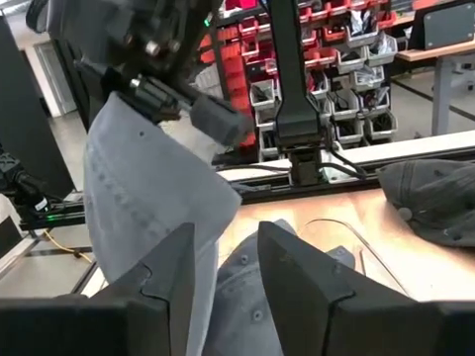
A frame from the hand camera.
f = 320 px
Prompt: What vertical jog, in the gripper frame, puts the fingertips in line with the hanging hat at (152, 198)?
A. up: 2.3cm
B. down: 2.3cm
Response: B.

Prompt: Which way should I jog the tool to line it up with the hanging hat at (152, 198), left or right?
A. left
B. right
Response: A.

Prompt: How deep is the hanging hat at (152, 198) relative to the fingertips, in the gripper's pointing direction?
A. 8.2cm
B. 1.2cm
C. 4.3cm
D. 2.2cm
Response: A.

